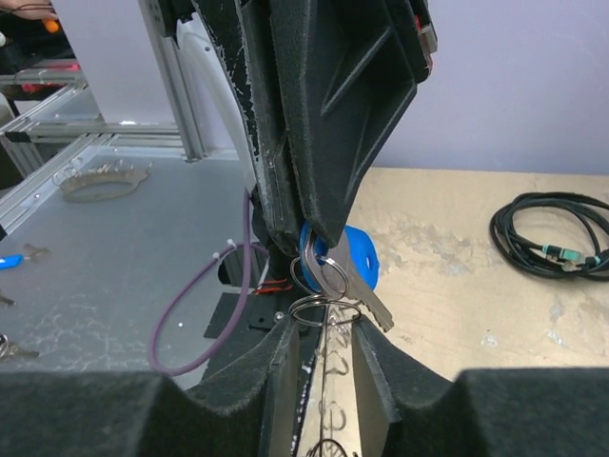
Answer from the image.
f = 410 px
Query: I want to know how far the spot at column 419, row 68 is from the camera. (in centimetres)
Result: around 14.9 centimetres
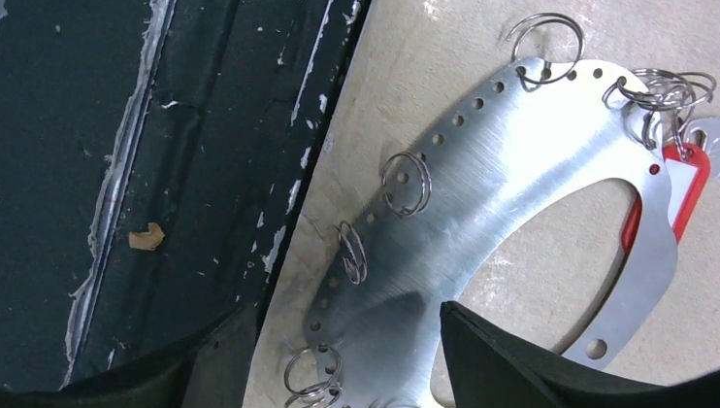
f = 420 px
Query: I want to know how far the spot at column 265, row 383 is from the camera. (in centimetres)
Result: around 16.6 centimetres
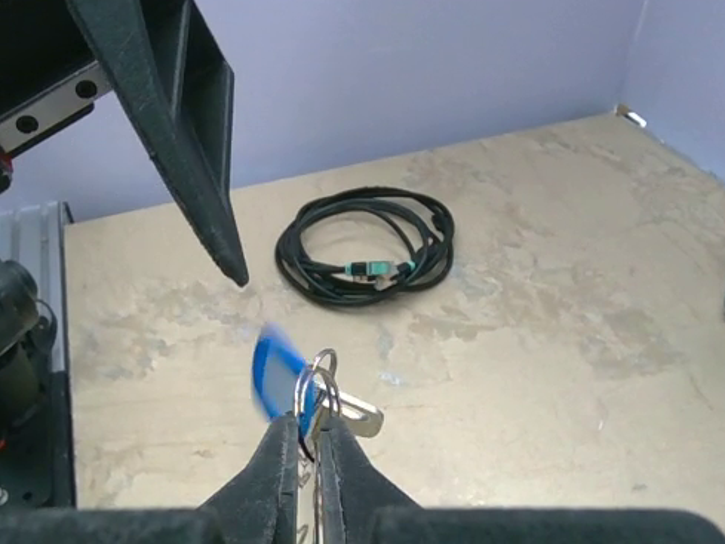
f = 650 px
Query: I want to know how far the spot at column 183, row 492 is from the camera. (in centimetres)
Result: around 43.8 centimetres
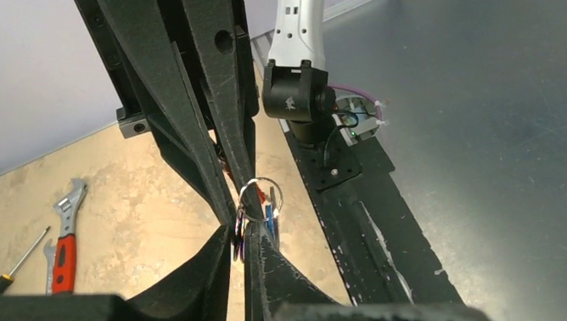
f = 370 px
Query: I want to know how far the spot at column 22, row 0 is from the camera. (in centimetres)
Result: around 57.2 centimetres
